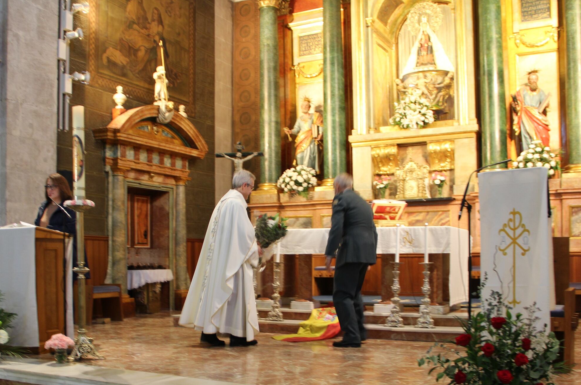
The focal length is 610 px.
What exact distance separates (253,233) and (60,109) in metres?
4.44

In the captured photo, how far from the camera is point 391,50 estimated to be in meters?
11.7

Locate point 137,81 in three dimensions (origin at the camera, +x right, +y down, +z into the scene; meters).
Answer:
(-2.64, -1.92, 10.46)

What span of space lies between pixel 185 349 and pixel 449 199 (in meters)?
5.82

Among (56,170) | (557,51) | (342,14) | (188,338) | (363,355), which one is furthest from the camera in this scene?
(342,14)

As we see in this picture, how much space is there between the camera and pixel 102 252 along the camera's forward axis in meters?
9.40

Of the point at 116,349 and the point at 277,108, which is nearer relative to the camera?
the point at 116,349

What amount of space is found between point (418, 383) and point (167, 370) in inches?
71.9

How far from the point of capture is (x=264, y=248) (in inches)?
277

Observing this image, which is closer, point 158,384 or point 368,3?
point 158,384

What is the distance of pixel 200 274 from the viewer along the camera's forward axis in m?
6.05

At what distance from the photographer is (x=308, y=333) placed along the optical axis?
6520 millimetres

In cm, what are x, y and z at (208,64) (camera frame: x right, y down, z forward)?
(-167, -259, 1233)

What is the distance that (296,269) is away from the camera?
8.66 metres

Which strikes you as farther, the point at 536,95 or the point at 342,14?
the point at 342,14

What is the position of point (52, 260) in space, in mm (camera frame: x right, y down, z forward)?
(-2134, 606, 5437)

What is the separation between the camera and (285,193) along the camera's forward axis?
11.4 meters

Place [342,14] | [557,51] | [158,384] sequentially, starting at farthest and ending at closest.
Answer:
1. [342,14]
2. [557,51]
3. [158,384]

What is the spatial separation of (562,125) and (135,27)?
7.40m

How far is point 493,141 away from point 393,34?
3248 millimetres

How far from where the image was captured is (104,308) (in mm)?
8812

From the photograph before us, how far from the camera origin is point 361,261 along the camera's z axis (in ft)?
18.8

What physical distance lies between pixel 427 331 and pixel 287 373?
2271mm
